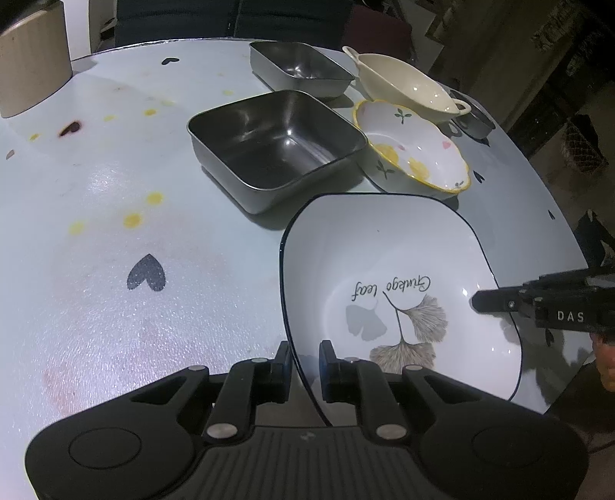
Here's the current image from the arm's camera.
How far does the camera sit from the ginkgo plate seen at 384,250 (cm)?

About 21.7 centimetres

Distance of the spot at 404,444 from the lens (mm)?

About 55 millimetres

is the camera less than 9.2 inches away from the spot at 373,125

No

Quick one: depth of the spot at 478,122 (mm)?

About 392 millimetres

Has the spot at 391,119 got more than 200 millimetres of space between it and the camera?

Yes

